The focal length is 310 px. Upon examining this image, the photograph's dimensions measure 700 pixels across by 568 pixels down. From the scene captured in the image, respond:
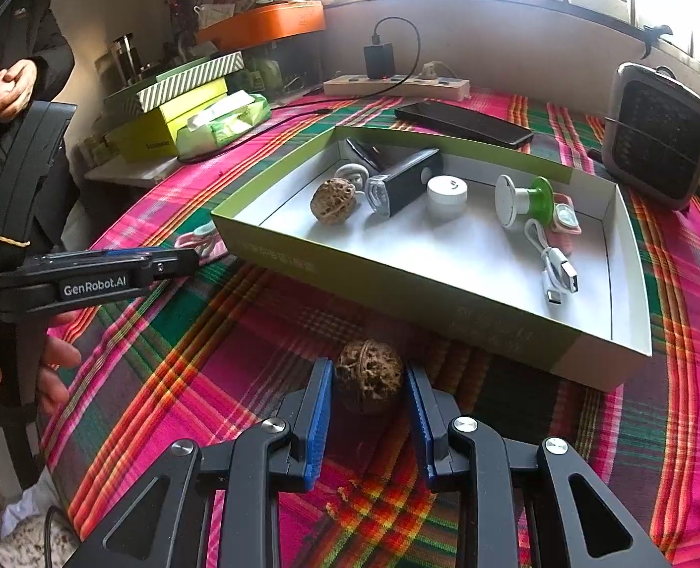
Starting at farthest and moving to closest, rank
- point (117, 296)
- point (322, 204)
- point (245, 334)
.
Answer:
point (322, 204) > point (245, 334) > point (117, 296)

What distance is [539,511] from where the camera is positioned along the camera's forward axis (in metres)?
0.048

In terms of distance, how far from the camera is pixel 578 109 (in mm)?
372

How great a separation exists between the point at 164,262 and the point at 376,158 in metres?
0.175

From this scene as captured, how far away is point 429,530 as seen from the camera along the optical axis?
0.082 metres

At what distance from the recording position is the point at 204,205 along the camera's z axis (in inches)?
10.46

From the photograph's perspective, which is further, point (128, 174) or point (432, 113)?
point (128, 174)

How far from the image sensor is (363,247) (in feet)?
0.603

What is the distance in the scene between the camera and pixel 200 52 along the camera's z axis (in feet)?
1.555

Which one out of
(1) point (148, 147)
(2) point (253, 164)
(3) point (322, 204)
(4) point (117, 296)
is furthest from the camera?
(1) point (148, 147)

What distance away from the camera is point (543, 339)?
99 mm

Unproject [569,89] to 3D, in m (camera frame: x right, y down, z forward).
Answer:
(0.391, -0.358, 0.359)

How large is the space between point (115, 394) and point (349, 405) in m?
0.151

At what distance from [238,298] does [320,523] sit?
0.131 metres

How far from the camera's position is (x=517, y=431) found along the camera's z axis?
0.331 feet

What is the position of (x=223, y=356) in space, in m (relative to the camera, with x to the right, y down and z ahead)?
(-0.067, 0.038, 0.149)

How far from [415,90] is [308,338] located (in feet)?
1.434

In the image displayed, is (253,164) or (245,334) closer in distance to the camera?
(245,334)

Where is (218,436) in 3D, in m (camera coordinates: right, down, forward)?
(-0.062, 0.070, 0.119)

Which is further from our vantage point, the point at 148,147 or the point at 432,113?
the point at 148,147

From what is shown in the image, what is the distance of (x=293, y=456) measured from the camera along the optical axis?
7.1cm

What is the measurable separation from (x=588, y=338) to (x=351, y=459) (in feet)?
0.336

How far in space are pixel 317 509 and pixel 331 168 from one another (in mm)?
252
